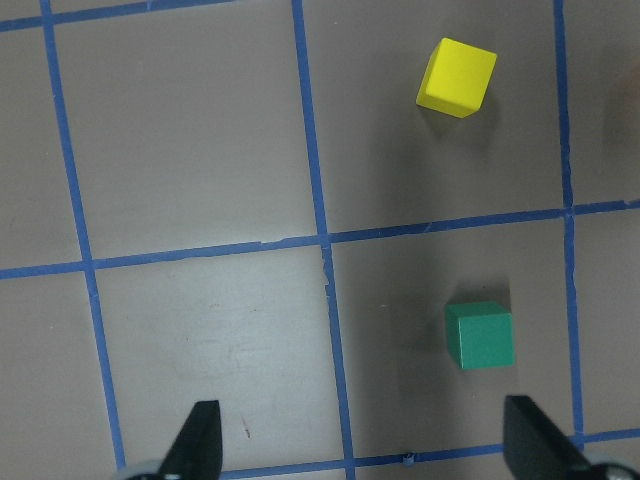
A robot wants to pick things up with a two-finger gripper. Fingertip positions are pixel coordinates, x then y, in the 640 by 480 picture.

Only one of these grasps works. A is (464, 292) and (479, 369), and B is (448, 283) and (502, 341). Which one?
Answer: A

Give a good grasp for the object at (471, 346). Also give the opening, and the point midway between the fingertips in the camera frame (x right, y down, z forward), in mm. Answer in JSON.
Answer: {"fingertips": [[474, 289], [478, 371]], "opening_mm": 82, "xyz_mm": [149, 87, 450]}

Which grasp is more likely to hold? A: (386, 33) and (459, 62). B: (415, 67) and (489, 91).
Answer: B

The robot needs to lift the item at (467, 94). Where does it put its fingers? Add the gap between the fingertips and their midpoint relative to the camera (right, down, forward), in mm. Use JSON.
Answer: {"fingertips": [[414, 70], [488, 95]], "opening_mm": 72, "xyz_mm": [118, -146, 425]}

